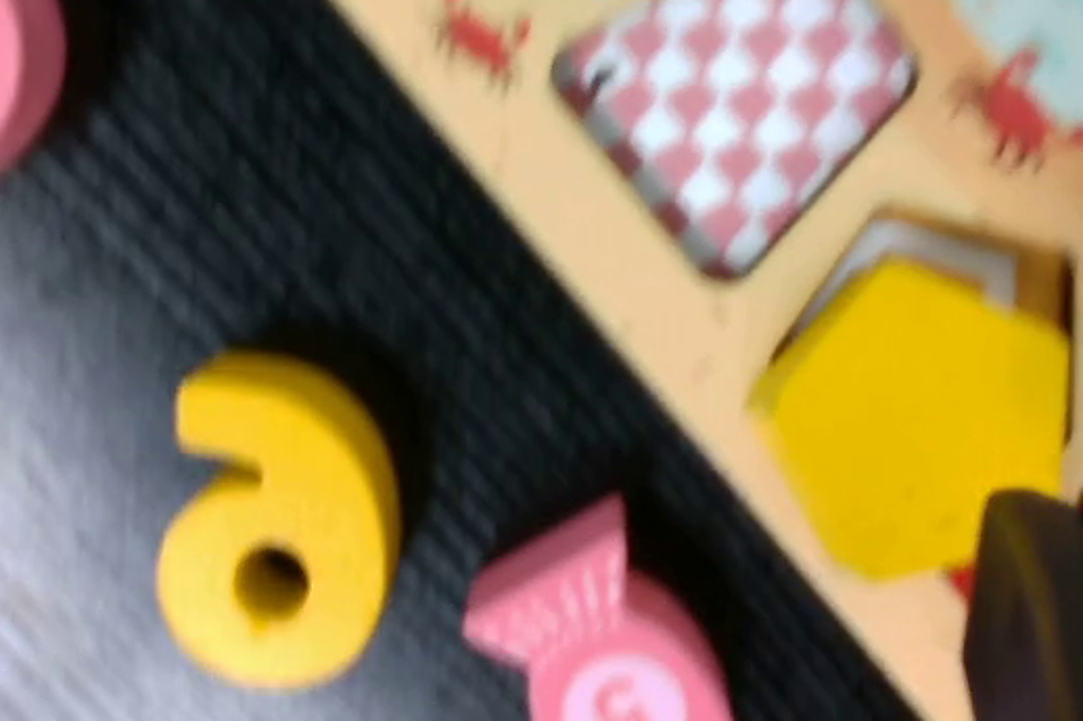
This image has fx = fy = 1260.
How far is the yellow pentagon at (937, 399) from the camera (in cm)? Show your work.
Physical span: about 3.4 cm
Endpoints: (804, 508), (1038, 318)
Span in pixels = sqrt((1038 - 804)^2 + (508 - 318)^2) = 301 px
Distance from the camera = focal length * physical span / span in pixels = 1260 * 3.4 / 301 = 14.2 cm
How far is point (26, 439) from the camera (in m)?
0.162
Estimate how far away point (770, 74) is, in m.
0.146
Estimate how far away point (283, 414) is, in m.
0.148
